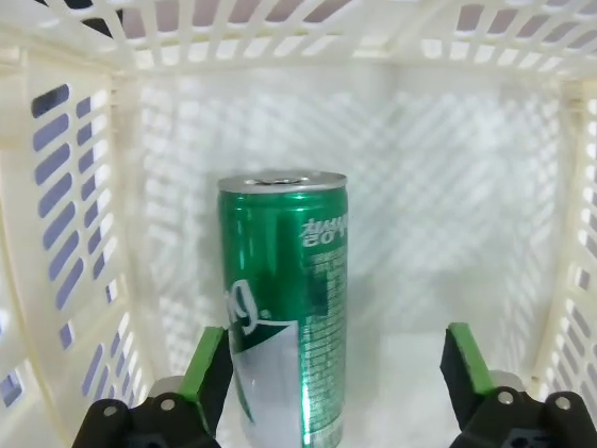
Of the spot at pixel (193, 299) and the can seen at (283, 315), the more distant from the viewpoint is the spot at pixel (193, 299).
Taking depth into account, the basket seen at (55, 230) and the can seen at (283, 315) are 88mm apart.
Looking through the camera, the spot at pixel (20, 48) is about 86mm away.
